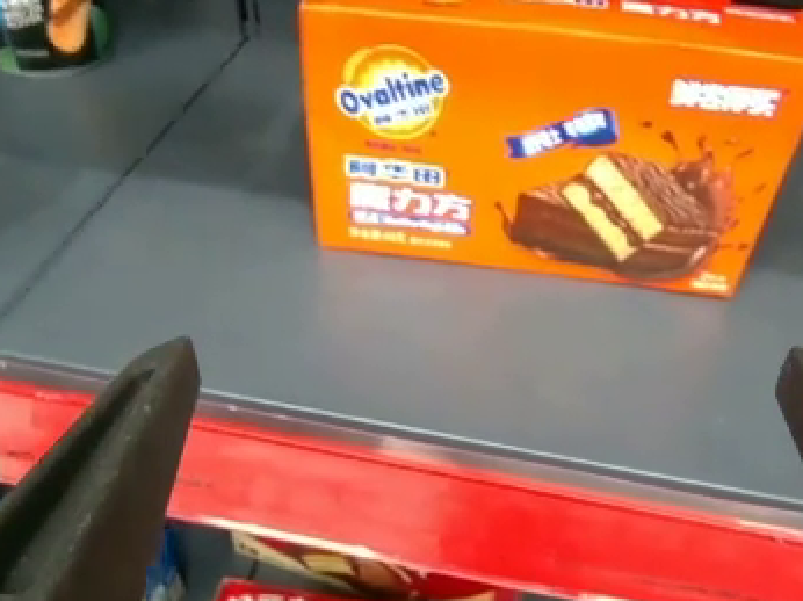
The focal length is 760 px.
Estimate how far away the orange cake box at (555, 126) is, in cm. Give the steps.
True size ≈ 17.4 cm
Edge pixels: (304, 95), (792, 156)
Size in the image = √((792 - 304)² + (156 - 95)²) = 492 px
Distance from the camera = focal length × true size / size in the image = 760 × 17.4 / 492 = 26.9 cm
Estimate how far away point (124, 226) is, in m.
0.33
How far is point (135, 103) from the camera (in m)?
0.40
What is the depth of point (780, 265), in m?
0.33
